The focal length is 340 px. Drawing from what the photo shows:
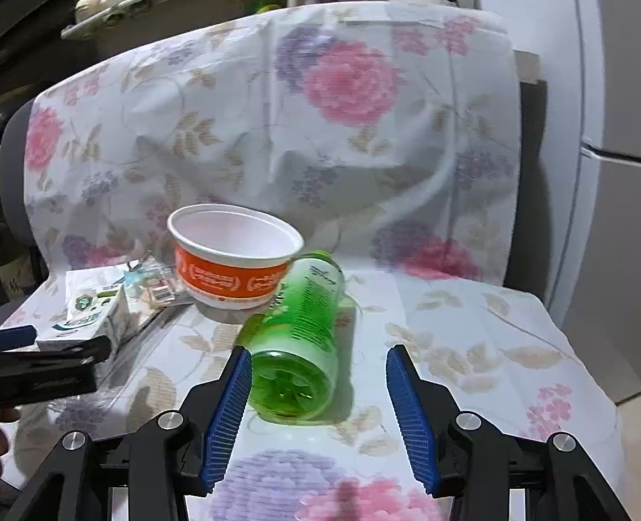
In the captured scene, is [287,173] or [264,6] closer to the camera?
[287,173]

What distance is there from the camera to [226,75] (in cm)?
36.4

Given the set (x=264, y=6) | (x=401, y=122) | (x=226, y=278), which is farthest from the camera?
(x=264, y=6)

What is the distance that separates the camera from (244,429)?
0.220 metres

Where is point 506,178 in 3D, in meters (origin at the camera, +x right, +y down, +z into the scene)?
(0.224, -0.100, 0.359)

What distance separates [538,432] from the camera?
17.6 cm

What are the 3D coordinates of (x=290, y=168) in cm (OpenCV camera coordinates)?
(-3.6, -10.9, 39.1)

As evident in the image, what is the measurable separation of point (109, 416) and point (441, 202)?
0.411 m

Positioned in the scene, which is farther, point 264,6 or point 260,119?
point 264,6

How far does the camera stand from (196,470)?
6.1 centimetres

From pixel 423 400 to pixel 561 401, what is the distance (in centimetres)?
19.9

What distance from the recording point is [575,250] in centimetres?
40.2

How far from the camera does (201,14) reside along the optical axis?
68.6 centimetres

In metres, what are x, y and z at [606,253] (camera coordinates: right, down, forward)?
(0.427, -0.014, 0.374)

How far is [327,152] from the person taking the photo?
382 millimetres

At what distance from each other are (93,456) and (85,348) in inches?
6.47

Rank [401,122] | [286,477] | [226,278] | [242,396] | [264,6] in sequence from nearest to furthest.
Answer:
[242,396] → [286,477] → [226,278] → [401,122] → [264,6]

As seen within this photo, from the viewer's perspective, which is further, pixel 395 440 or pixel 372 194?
pixel 372 194

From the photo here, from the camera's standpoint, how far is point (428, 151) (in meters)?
0.366

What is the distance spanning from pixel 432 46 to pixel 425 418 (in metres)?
0.409

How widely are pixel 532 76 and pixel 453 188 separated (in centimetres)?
26.6

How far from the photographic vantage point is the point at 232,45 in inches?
14.17

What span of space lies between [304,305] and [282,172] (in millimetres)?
195
